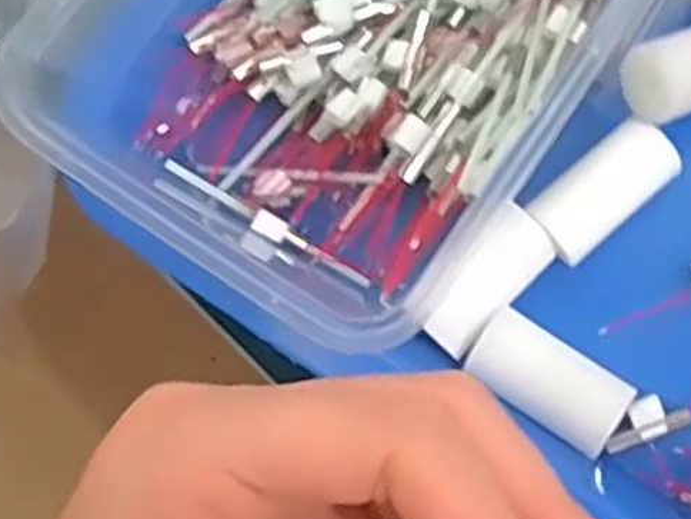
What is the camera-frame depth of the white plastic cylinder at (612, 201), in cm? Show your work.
Edges: (549, 238), (666, 136)
Real size parallel to the image plane: about 4.1 cm
Apparent size = sqrt((666 - 549)^2 + (238 - 136)^2) = 155 px
Focal length: about 950 px
Distance = focal length * real size / apparent size = 950 * 4.1 / 155 = 25.1 cm
